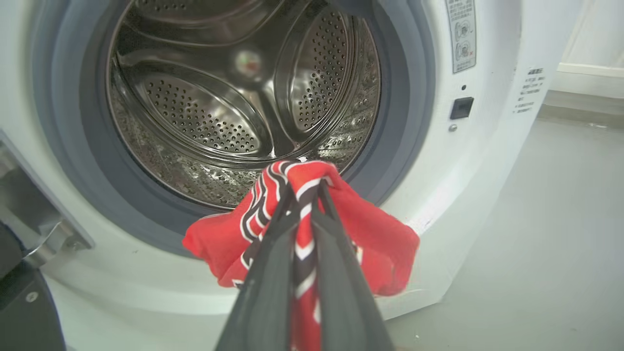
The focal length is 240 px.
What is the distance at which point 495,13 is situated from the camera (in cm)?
19.5

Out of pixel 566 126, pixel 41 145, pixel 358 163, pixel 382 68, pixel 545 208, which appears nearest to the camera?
pixel 41 145

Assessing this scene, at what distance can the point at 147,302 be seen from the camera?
10.99 inches

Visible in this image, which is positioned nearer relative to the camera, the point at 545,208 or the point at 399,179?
the point at 399,179

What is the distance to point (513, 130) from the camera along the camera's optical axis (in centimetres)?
25.9

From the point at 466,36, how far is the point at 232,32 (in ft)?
1.409

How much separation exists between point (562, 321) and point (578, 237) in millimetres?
300

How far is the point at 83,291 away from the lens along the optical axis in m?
0.241

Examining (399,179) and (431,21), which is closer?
(431,21)

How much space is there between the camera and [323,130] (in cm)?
65.4

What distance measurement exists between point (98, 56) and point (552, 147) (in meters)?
1.455

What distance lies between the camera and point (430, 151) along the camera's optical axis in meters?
0.274

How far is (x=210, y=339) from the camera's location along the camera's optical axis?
352 millimetres

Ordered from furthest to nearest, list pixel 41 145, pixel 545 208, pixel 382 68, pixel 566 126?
pixel 566 126 > pixel 545 208 > pixel 382 68 > pixel 41 145

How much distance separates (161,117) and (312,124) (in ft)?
1.200

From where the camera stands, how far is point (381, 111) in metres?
0.286

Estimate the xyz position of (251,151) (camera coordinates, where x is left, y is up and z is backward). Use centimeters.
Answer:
(16.0, 4.8, -65.0)

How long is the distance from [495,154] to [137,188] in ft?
1.311

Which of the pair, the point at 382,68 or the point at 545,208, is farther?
the point at 545,208

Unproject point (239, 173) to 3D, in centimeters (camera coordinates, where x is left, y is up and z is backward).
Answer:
(18.2, -1.2, -61.9)

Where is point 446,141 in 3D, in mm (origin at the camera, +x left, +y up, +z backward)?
(-154, 31, -270)

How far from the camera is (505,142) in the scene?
26.6cm
